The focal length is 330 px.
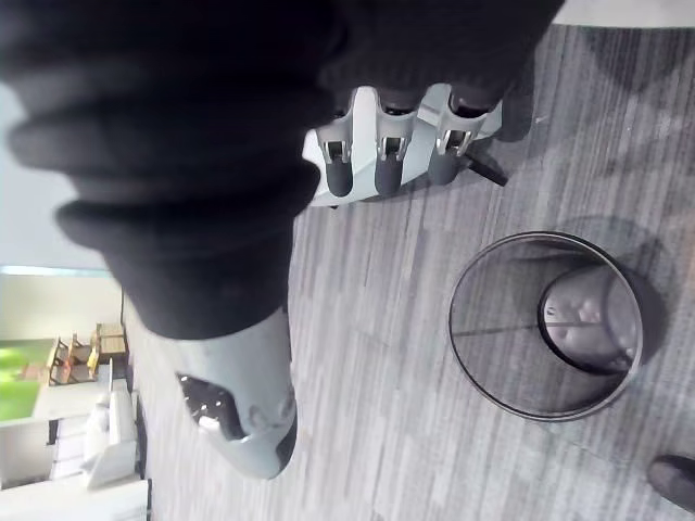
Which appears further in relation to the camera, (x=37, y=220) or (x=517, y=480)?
(x=37, y=220)

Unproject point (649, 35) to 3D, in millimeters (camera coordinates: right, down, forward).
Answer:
(488, -368, 492)

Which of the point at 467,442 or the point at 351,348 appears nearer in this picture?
the point at 467,442

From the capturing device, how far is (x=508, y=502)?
62.5 centimetres

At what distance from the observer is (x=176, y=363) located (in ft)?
0.212

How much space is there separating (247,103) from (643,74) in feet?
2.397

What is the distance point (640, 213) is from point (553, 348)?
256 mm

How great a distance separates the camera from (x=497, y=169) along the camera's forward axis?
68.5cm

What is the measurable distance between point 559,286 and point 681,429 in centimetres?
25.3

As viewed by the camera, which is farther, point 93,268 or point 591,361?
point 93,268

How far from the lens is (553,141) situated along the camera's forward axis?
60.5cm

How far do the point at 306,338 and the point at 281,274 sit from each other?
1251mm

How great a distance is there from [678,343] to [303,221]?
45.36 inches

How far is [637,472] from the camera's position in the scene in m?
0.482

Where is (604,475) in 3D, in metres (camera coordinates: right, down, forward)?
(0.427, 0.326, 0.514)

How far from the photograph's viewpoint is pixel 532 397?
0.607 meters

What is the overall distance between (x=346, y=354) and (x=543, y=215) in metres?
0.691

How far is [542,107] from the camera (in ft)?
2.043

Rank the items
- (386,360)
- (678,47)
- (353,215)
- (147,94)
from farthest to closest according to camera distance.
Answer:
(353,215), (386,360), (678,47), (147,94)

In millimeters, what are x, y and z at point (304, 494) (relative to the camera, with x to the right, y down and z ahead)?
(-118, 828, 1220)

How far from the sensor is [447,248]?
0.776 m

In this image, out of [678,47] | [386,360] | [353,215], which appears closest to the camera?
[678,47]

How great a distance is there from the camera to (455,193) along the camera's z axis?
0.767m
